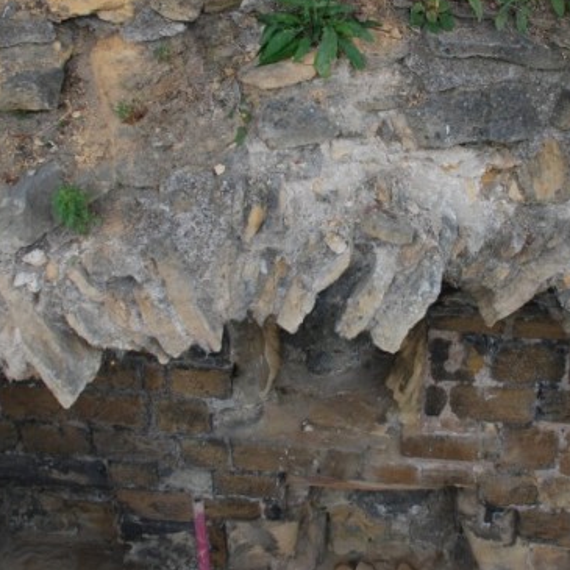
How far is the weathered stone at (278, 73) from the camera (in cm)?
259.0
